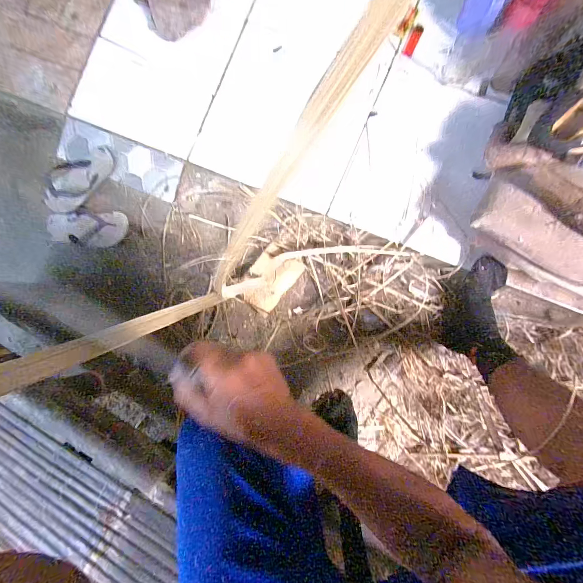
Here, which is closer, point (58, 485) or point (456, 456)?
point (58, 485)

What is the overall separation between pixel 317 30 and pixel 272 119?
0.804 feet

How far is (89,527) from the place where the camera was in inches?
19.14

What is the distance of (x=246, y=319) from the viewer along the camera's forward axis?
0.826 meters

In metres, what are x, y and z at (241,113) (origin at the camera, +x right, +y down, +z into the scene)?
(-0.132, -0.464, 0.790)

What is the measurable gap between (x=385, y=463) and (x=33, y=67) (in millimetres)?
1472

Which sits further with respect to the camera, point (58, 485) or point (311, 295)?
point (311, 295)

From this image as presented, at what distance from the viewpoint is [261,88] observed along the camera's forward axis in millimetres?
784

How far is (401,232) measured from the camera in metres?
0.726

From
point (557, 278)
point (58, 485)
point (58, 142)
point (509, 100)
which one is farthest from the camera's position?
point (58, 142)

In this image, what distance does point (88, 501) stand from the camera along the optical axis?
0.492 meters

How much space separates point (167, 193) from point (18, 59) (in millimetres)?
621

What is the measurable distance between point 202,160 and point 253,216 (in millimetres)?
200

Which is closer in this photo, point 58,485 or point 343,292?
point 58,485

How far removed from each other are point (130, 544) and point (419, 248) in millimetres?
789

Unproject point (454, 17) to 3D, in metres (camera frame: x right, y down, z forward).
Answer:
(0.374, -0.627, 0.693)

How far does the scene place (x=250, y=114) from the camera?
78.9 centimetres

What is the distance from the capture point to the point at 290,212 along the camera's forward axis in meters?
0.780

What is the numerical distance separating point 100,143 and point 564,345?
125.2cm

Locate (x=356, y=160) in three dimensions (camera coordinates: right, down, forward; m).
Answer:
(0.162, -0.324, 0.748)

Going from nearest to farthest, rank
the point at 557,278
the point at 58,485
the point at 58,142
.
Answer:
the point at 58,485 → the point at 557,278 → the point at 58,142

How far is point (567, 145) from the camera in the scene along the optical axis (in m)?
0.531

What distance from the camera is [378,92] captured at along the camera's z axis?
2.430 feet
